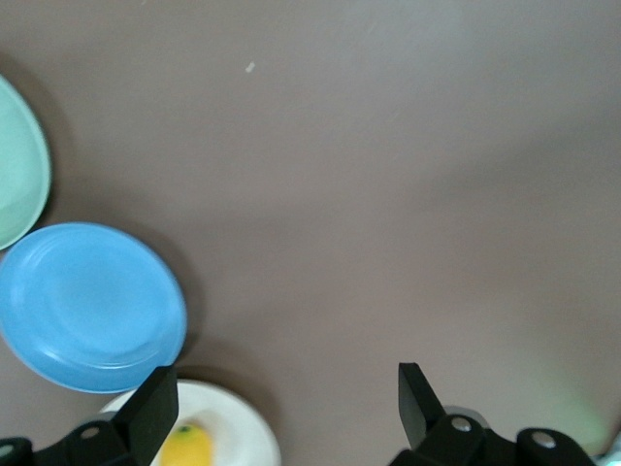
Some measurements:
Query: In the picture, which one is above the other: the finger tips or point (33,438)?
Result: The finger tips
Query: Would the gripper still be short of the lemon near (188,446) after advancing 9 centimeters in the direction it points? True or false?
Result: True
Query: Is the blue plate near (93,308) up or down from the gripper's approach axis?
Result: Down
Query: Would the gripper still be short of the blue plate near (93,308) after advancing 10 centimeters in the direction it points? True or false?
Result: True
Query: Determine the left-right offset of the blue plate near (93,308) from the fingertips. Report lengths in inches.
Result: Left by 8.8 inches
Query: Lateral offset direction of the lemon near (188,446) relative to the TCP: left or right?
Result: Left
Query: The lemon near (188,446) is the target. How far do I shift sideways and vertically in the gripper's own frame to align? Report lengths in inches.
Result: Left by 4.8 inches, down by 7.7 inches
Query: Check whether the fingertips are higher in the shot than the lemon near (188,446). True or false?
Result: True
